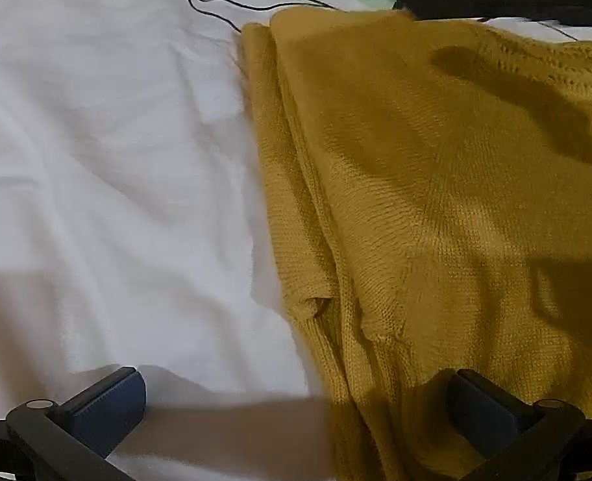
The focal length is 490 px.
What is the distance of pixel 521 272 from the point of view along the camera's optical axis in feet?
0.492

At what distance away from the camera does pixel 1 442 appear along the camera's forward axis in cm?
7.8

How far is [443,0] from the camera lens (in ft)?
0.370

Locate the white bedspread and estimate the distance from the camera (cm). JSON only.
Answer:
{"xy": [12, 156], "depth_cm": 16.3}

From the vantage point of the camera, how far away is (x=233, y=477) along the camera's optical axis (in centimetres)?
12.2

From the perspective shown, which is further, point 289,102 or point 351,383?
point 289,102

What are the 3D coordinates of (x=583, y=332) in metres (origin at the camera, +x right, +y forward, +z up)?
(0.099, 0.143, -0.031)

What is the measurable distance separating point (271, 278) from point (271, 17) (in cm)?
13.0

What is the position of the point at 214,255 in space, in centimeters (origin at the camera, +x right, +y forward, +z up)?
(-2.7, 15.6, -0.5)

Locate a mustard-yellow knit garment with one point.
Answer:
(466, 221)

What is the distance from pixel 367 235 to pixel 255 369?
0.053 meters

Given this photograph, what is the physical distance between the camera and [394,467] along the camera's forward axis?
0.407ft

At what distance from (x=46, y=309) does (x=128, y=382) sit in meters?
0.041

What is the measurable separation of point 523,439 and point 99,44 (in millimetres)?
222

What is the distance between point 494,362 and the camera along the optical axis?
13.8 centimetres

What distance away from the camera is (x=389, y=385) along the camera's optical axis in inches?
5.27

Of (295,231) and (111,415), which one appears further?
(295,231)

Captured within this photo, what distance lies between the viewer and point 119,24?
8.23 inches

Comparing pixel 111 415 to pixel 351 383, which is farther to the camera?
pixel 351 383
